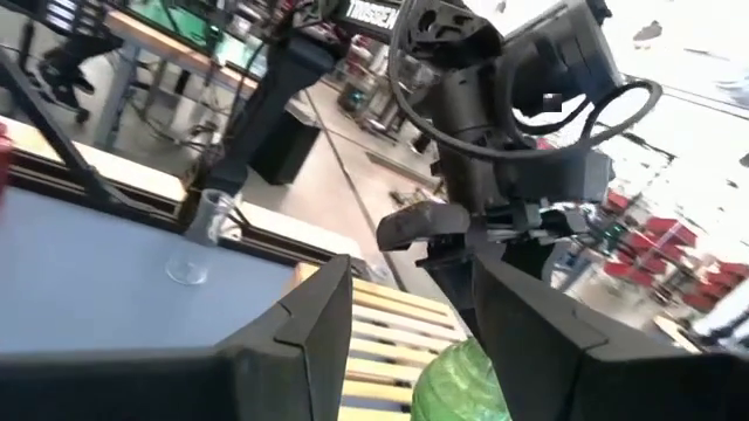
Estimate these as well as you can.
- Left/right offset of the green vase seen at [461, 380] with respect to the end effector (inches)? Roughly is fine.
- right 2 inches
- Approach-axis distance from fingertips to the green vase seen at [461, 380], please. Measure in inches. Roughly is fine.
- about 5 inches
